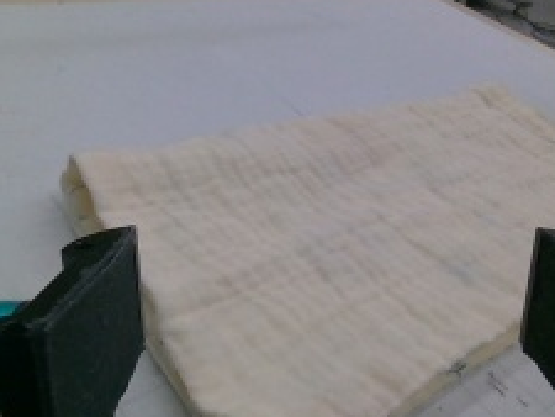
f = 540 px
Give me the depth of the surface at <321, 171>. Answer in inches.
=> Around 10.1 in.
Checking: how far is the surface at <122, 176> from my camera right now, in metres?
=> Close to 0.200 m.
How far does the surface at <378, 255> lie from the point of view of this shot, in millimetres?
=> Looks like 220 mm.
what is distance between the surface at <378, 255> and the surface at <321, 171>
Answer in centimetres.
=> Just about 5.5 cm.
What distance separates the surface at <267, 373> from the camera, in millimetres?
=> The surface at <267, 373> sits about 163 mm away.
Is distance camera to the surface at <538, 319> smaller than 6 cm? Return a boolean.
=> false
